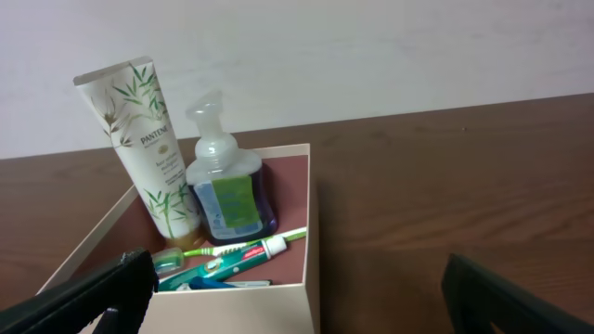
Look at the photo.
Point to a tube, then give the depth in inches. If something is missing from the image, reply n/a. <144, 139>, 11.0 inches
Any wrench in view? no
Give me the direct distance from the spot at <380, 197> to the spot at <553, 62>. (Unit: inches) Reply in plain English. approx 17.4 inches
When you look at this picture and think about how far things are from the camera, which would you say is nearer, the spot at <84, 231> or the spot at <31, 66>? Reply in plain English. The spot at <84, 231> is closer to the camera.
Tell me the distance between the camera and the container seen at <311, 213>. (Unit: inches) Reply in plain English. If something is missing from the image, reply n/a. About 10.1 inches.
